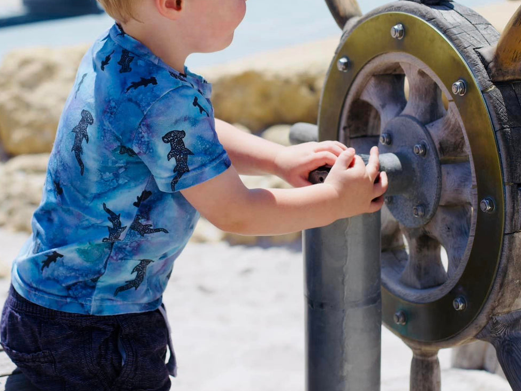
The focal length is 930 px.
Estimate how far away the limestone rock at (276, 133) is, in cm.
508.6
